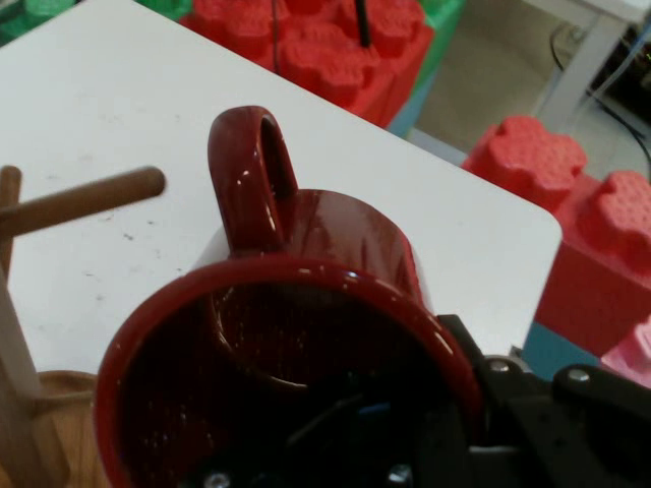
**Question:** The spot at pixel <40, 201> closer than the spot at pixel <284, 119>?
**Answer:** Yes.

**Question:** What's nearer the camera in this picture, the spot at pixel <35, 111> or the spot at pixel <452, 48>? Answer in a sentence.
**Answer:** I'd say the spot at pixel <35, 111>.

**Question:** closer to camera: the spot at pixel <448, 291> or the spot at pixel <68, 417>? Answer in a sentence.
**Answer:** Pretty sure it's the spot at pixel <68, 417>.

**Question:** Estimate depth: the spot at pixel <292, 118>. Tell me briefly.
**Answer:** About 26.4 inches from the camera.

**Question:** The spot at pixel <40, 201> to the spot at pixel <284, 119>, how far? Tell me briefly.
**Answer:** Best guess: 19.8 inches.

**Question:** Say how far the spot at pixel <448, 291> is from the spot at pixel <452, 48>. Tell me briefly.
**Answer:** 56.9 inches

**Question:** The spot at pixel <35, 111> from the spot at pixel <68, 417>, distance? Answer in a sentence.
**Answer:** That's roughly 12.9 inches.

